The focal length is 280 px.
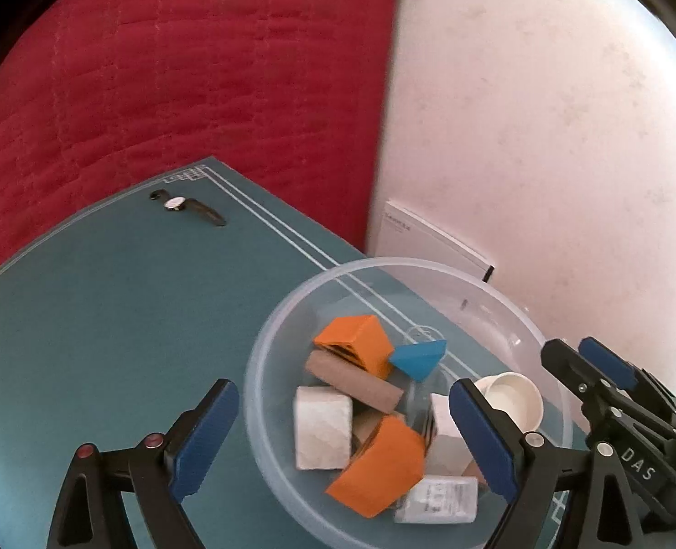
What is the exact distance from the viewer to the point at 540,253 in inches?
21.66

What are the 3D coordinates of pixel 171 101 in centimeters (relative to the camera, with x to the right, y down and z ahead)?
(-30.3, -32.5, 37.9)

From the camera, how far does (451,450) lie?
4.81 inches

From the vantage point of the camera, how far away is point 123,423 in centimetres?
13.2

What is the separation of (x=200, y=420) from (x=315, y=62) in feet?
2.26

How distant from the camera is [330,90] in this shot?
581mm

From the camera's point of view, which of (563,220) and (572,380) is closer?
(572,380)

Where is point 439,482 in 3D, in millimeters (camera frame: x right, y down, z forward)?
(54, 109, 112)

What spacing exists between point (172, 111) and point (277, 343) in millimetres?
495

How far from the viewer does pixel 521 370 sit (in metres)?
0.19

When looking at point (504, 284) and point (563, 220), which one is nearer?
point (563, 220)

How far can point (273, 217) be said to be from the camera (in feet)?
1.09

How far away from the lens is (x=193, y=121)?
432 mm

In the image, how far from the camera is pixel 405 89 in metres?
0.66

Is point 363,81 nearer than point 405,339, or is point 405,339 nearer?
point 405,339

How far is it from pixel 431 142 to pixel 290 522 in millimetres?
811

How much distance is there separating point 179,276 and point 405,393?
0.23m
